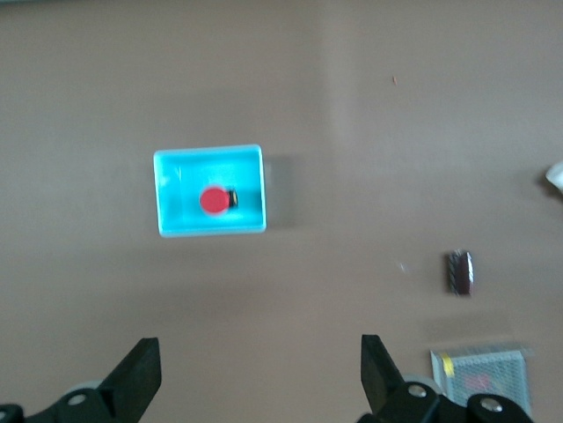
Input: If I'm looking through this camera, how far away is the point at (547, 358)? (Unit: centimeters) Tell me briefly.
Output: Measured from the camera, the point at (547, 358) is 51 cm away.
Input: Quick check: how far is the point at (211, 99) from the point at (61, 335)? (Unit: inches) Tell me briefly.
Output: The estimated distance from the point at (61, 335) to the point at (211, 99) is 17 in.
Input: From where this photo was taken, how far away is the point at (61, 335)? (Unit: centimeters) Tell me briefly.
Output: From the lens, the point at (61, 335) is about 54 cm away.
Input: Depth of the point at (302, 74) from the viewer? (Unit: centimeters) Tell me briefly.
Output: The point at (302, 74) is at a depth of 50 cm.
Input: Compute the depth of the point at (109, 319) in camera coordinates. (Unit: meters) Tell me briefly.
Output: The estimated depth of the point at (109, 319) from the camera is 0.54 m.
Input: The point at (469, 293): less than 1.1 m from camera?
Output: yes
